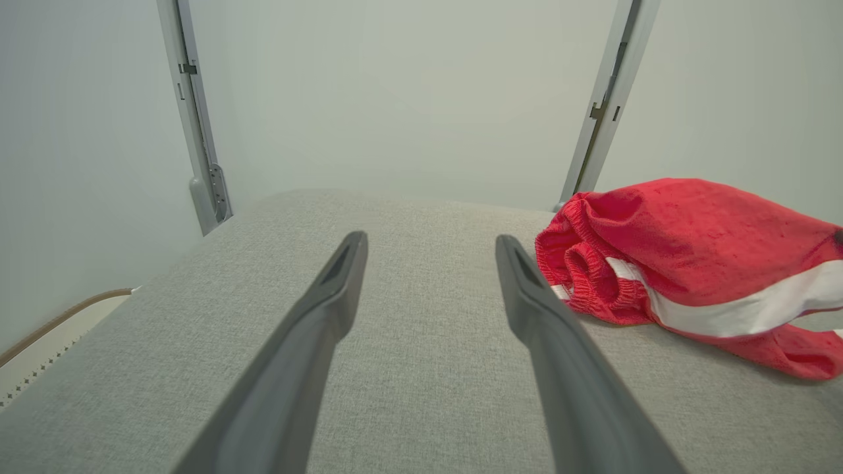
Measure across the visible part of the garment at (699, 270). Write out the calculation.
True size ~ 12.7 cm
Edge pixels: (681, 334), (724, 185)
Size in the image = sqrt((724 - 681)**2 + (334 - 185)**2) = 155 px
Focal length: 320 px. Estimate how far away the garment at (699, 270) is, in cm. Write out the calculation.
Depth = focal length * true size / size in the image = 320 * 12.7 / 155 = 26.2 cm
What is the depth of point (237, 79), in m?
0.802
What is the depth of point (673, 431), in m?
0.211
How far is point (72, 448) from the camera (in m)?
0.180
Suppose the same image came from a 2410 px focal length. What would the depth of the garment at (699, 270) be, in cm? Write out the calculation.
Depth = focal length * true size / size in the image = 2410 * 12.7 / 155 = 197.5 cm
